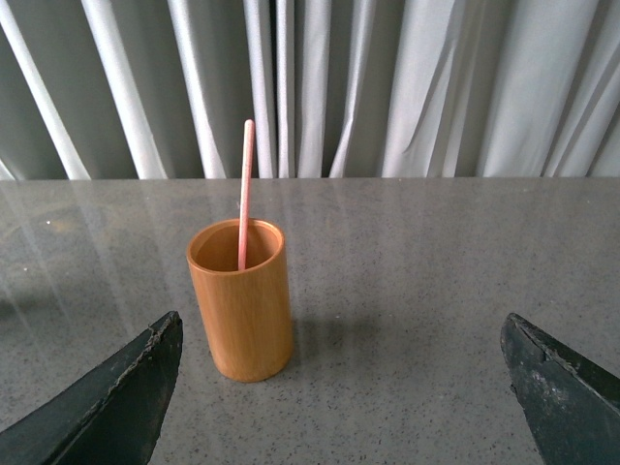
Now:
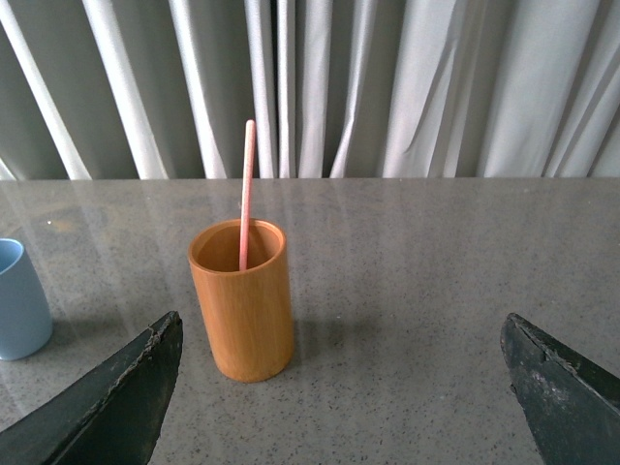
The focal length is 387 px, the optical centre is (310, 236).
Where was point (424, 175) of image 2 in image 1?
[423, 175]
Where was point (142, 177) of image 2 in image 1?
[142, 177]
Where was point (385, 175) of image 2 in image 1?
[384, 175]
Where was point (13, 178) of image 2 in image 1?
[12, 178]
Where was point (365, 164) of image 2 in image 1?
[365, 163]
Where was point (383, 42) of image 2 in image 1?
[382, 41]
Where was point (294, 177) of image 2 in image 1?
[294, 177]
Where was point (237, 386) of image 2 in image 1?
[236, 385]
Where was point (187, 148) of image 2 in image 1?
[186, 148]
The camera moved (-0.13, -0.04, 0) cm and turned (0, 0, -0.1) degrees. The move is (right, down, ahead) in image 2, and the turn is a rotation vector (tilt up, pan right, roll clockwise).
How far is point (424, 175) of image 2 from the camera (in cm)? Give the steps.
Same point in image 1: (423, 175)
Lens distortion: small
With the camera's turn undone = (423, 175) rotated by (0, 0, 0.1) degrees = (423, 175)
Parallax in x = 423 - 424 = -1 px, too small to triangulate
Depth ≈ 69.4 cm
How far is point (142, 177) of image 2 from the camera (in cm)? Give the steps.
Same point in image 1: (142, 177)
Lens distortion: small
With the camera's turn undone = (142, 177) rotated by (0, 0, 0.1) degrees = (142, 177)
Parallax in x = 142 - 142 = 0 px, too small to triangulate
Depth ≈ 72.9 cm
